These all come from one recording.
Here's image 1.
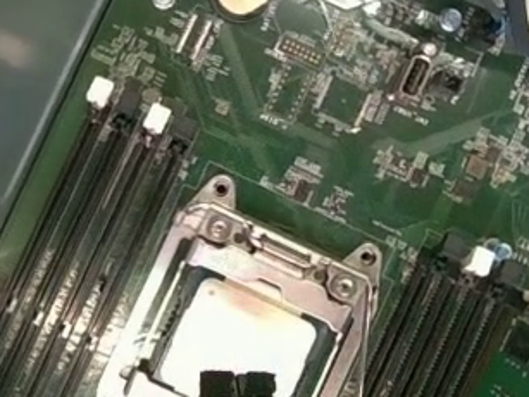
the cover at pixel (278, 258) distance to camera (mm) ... 235
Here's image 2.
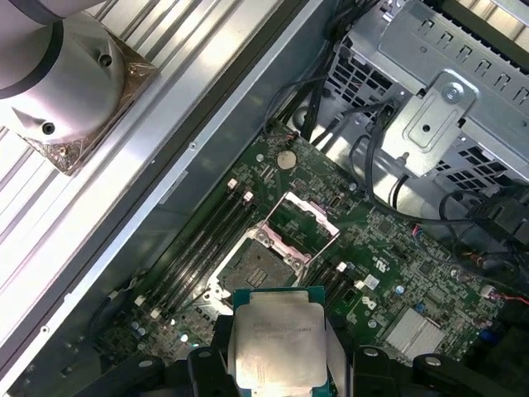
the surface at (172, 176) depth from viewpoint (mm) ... 195
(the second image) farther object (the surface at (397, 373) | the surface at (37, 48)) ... surface at (37, 48)
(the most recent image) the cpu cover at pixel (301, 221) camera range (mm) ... 339
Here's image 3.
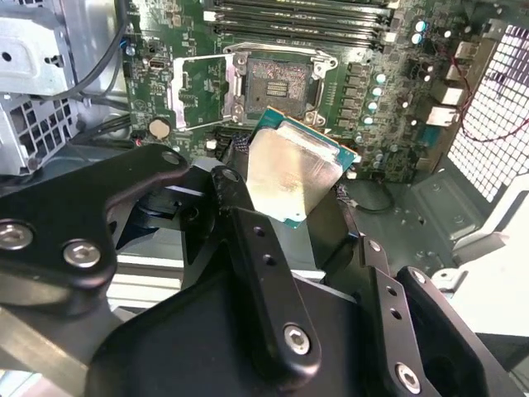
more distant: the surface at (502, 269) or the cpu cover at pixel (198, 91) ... cpu cover at pixel (198, 91)
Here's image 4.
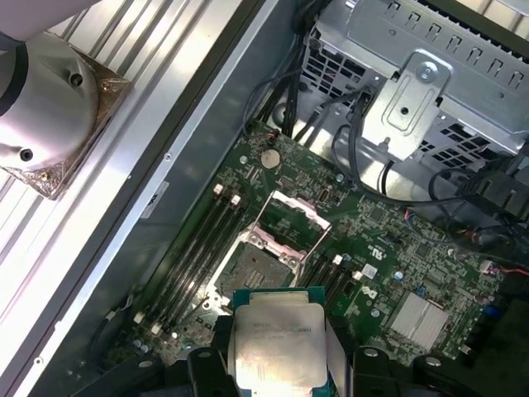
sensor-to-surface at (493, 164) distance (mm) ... 273
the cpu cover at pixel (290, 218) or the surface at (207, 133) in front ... surface at (207, 133)
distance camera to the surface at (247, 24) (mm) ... 196
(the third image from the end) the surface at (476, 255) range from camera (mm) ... 327
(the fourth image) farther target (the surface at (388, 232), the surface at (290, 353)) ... surface at (388, 232)
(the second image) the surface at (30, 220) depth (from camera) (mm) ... 369
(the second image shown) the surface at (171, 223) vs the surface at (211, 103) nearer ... surface at (211, 103)
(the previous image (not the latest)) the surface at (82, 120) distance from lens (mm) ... 348
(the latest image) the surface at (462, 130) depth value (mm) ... 271
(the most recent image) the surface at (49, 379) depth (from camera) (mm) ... 232
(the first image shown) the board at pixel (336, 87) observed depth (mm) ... 240
